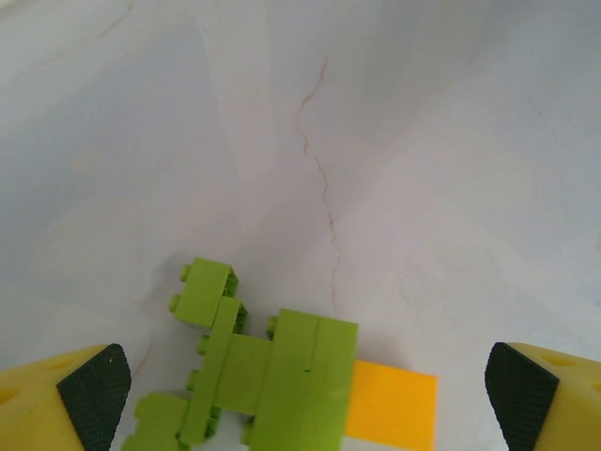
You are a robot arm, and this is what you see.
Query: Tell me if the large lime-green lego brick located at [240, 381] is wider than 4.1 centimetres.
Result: No
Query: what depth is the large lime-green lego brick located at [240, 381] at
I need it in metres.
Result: 0.164 metres
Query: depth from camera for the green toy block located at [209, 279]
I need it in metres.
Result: 0.182 metres
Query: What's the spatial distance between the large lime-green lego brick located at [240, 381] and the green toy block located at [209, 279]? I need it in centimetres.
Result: 5.0 centimetres
